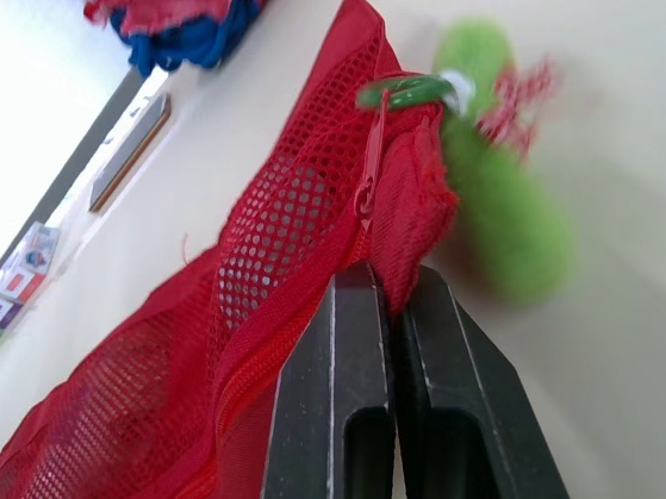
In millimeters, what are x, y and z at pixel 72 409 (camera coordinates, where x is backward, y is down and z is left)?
(-222, 78, 127)

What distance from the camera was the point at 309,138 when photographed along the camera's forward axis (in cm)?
16.7

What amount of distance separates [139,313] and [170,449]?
0.281ft

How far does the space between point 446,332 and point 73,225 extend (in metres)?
0.640

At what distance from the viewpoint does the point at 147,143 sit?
20.05 inches

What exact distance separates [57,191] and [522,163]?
897 millimetres

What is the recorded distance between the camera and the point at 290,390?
0.203 feet

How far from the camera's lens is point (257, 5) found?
40.5 centimetres

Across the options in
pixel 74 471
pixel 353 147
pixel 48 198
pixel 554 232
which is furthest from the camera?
pixel 48 198

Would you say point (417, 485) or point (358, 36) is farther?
point (358, 36)

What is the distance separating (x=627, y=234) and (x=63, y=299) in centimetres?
51.4

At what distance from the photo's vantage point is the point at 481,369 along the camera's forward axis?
0.063 m

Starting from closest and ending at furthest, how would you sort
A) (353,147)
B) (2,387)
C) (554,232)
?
1. (554,232)
2. (353,147)
3. (2,387)

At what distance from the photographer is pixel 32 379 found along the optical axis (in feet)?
1.370

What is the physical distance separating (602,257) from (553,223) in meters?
0.014

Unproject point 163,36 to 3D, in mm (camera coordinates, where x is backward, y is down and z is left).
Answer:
(-398, -185, 147)

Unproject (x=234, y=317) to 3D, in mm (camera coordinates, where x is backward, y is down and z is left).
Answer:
(-163, 24, 35)

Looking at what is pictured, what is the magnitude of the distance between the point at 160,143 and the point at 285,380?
457mm

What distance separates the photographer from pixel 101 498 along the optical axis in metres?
0.188

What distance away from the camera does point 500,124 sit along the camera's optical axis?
0.403 ft

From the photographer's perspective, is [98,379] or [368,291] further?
[98,379]

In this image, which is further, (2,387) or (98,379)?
(2,387)

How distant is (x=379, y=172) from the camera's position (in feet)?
0.344
